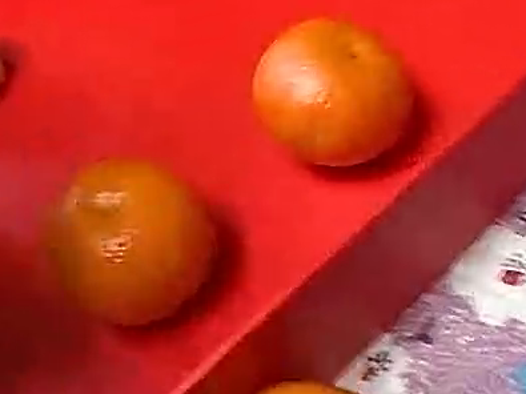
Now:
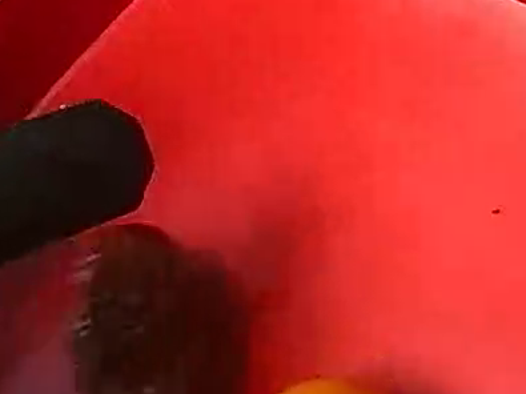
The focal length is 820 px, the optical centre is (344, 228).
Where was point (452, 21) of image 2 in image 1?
out of view
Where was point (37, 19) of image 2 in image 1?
out of view
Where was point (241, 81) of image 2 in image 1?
out of view
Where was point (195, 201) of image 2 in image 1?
out of view
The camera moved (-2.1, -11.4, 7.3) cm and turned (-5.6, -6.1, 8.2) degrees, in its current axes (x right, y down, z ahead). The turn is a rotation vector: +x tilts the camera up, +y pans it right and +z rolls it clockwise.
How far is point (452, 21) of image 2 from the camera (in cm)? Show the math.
In image 1: out of view, so can't triangulate
Estimated depth ~ 18.1 cm
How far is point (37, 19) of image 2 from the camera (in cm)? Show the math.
In image 1: out of view, so can't triangulate
Estimated depth ~ 20.4 cm
